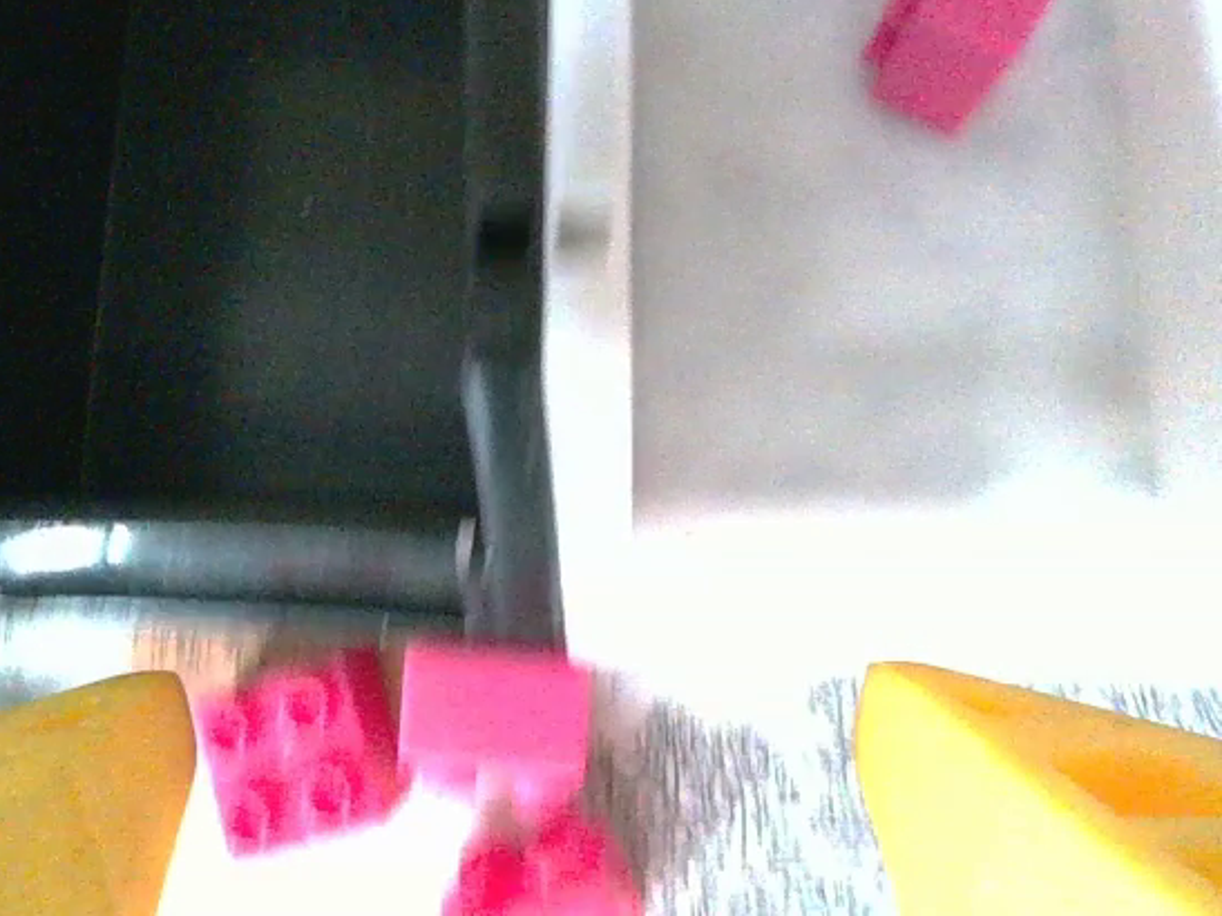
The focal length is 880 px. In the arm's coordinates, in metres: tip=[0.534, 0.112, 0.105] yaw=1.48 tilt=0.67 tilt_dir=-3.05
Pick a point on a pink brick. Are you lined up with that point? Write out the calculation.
Pink brick: pixel (494, 716)
Where the gripper would land if it went straight down: (568, 660)
Gap right in the image ≈ -0.013 m
Gap up in the image ≈ -0.009 m
Image right, in the arm's axes = (cos(yaw), sin(yaw)) = (cos(1.48), sin(1.48)) = (0.091, 0.996)
Image up, in the arm's axes = (-sin(yaw), cos(yaw)) = (-0.996, 0.091)
Move = gap right × image right + gap up × image up = -0.013 × (0.091, 0.996) + (-0.009) × (-0.996, 0.091) = (0.008, -0.014) m
Target = tip + move = (0.534, 0.112) + (0.008, -0.014) = (0.542, 0.098) m
Length of the move = √(0.008² + (-0.014)²) = 0.016 m
Lined up (within 0.02 m)? 0.016 < 0.02, so yes
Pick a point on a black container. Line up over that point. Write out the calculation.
Black container: pixel (166, 211)
Where the gripper would land if it went straight down: (568, 660)
Gap right in the image ≈ -0.093 m
Gap up in the image ≈ 0.098 m
Image right, in the arm's axes = (cos(yaw), sin(yaw)) = (cos(1.48), sin(1.48)) = (0.091, 0.996)
Image up, in the arm's axes = (-sin(yaw), cos(yaw)) = (-0.996, 0.091)
Move = gap right × image right + gap up × image up = -0.093 × (0.091, 0.996) + 0.098 × (-0.996, 0.091) = (-0.106, -0.084) m
Target = tip + move = (0.534, 0.112) + (-0.106, -0.084) = (0.428, 0.028) m
Length of the move = √((-0.106)² + (-0.084)²) = 0.135 m
Already lined up (within 0.02 m)? 0.135 ≥ 0.02, so no
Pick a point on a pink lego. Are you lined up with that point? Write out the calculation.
Pink lego: pixel (966, 10)
Where the gripper would land if it went straight down: (568, 660)
Gap right in the image ≈ 0.074 m
Gap up in the image ≈ 0.111 m
Image right, in the arm's axes = (cos(yaw), sin(yaw)) = (cos(1.48), sin(1.48)) = (0.091, 0.996)
Image up, in the arm's axes = (-sin(yaw), cos(yaw)) = (-0.996, 0.091)
Move = gap right × image right + gap up × image up = 0.074 × (0.091, 0.996) + 0.111 × (-0.996, 0.091) = (-0.104, 0.084) m
Target = tip + move = (0.534, 0.112) + (-0.104, 0.084) = (0.430, 0.196) m
Length of the move = √((-0.104)² + 0.084²) = 0.134 m
Lined up (within 0.02 m)? 0.134 ≥ 0.02, so no
